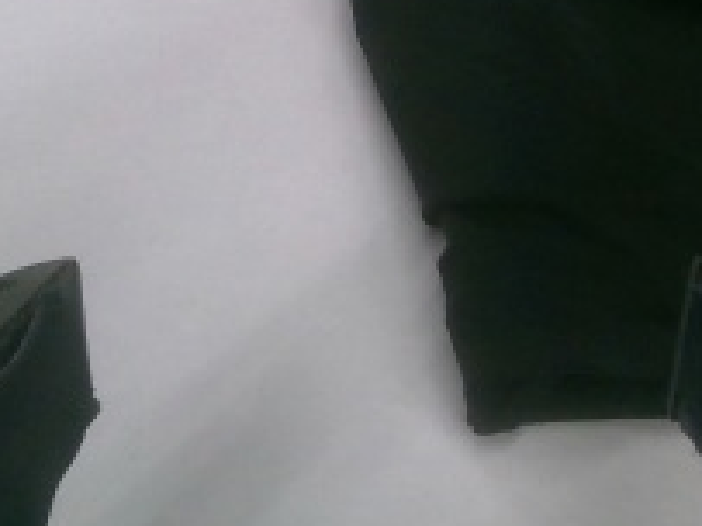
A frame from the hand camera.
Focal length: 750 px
- Tell me how far into the scene the surface at x=364, y=192 sits, measured from the camera. Round it.
- 0.19 metres.
- Find out if the surface at x=575, y=36 is farther than 0.1 metres from the camera
Yes or no?
- Yes.
- distance from the surface at x=440, y=337 to the surface at x=516, y=237? Round it.
- 0.03 metres.
- Tell me: the surface at x=174, y=60 or the surface at x=212, y=406, which is nearer the camera?
- The surface at x=212, y=406.
